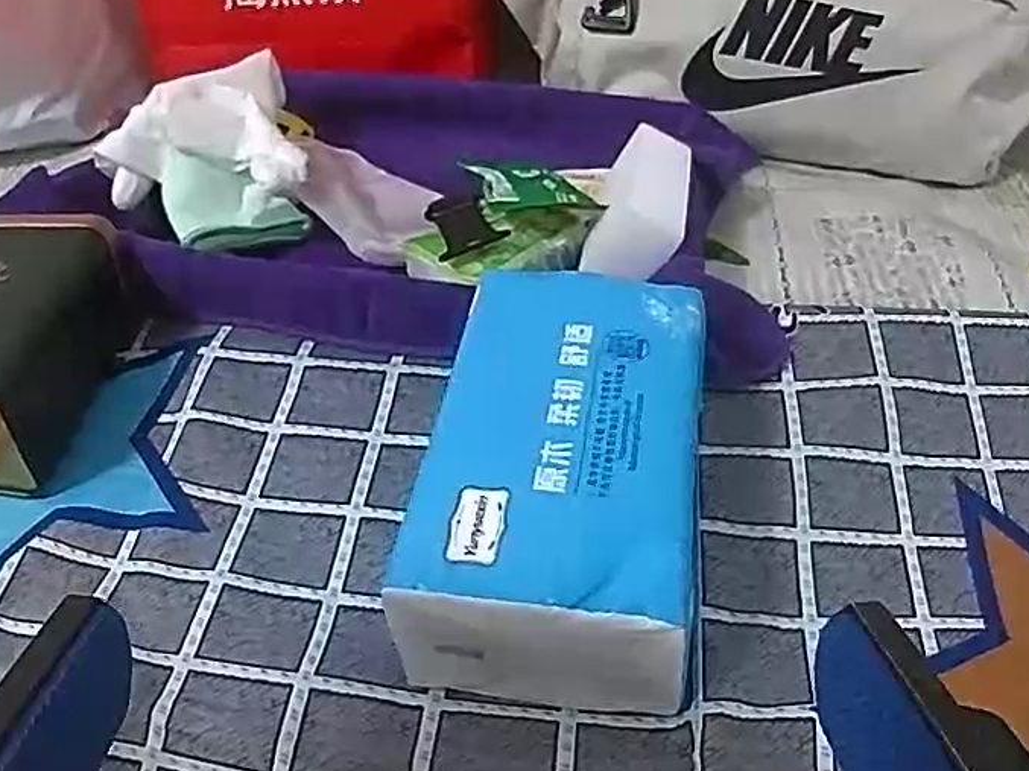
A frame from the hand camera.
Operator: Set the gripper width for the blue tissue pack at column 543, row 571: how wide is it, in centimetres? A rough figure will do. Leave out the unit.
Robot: 9
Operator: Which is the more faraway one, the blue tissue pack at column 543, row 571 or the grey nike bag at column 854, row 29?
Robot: grey nike bag
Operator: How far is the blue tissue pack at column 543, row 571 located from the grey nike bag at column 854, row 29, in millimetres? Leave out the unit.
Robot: 393
